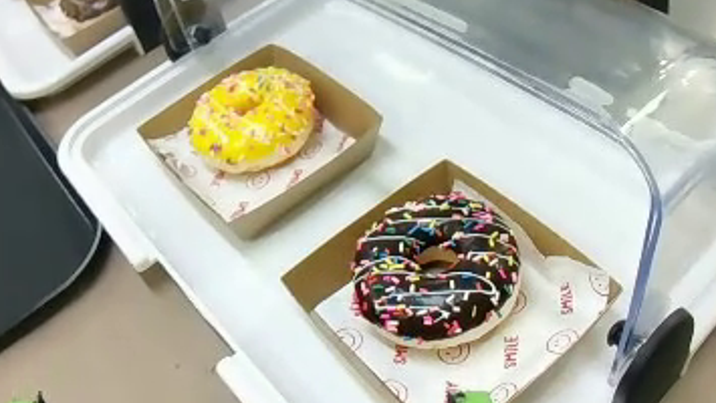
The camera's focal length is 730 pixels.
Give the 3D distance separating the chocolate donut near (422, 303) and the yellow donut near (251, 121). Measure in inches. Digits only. 7.6
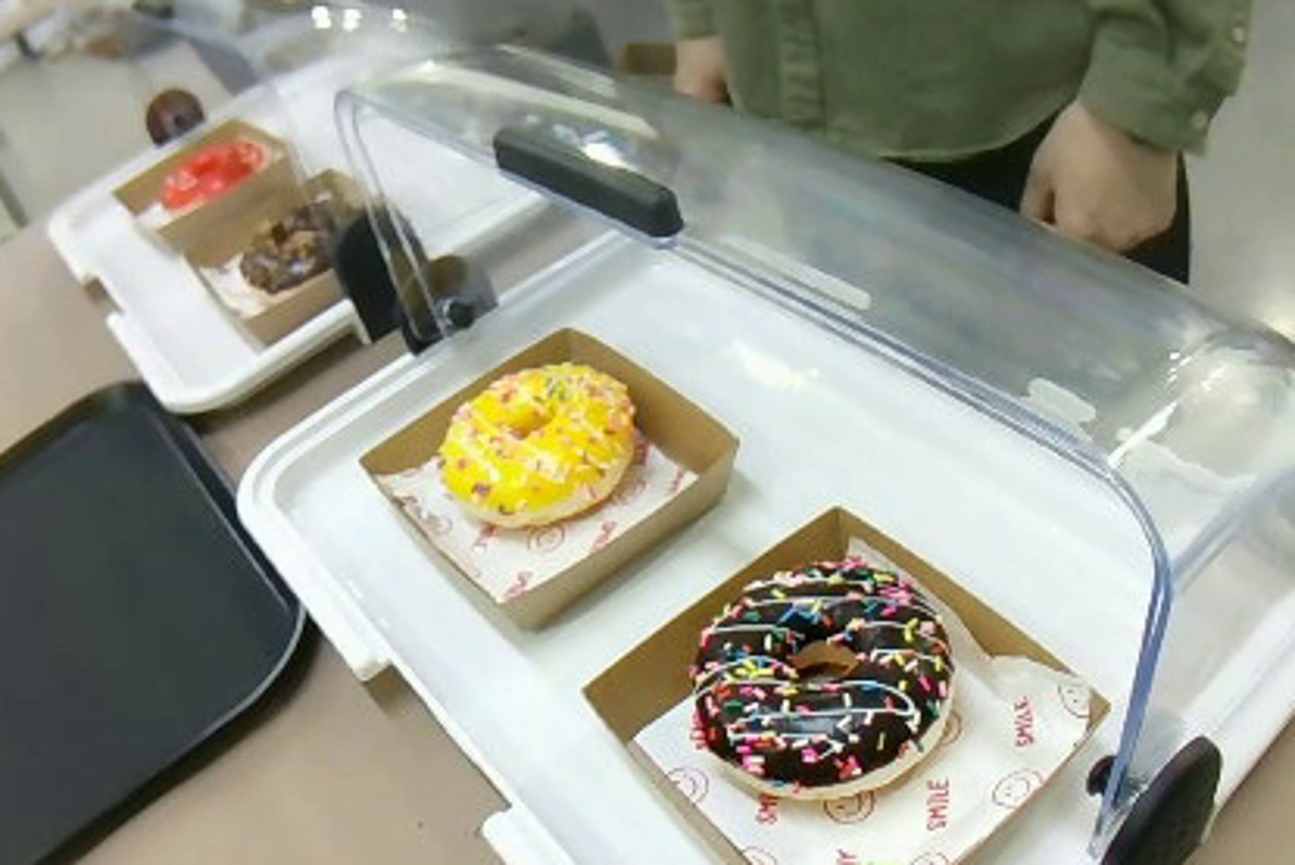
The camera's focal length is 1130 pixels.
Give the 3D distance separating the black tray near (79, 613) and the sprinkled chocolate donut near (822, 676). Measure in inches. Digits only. 16.0
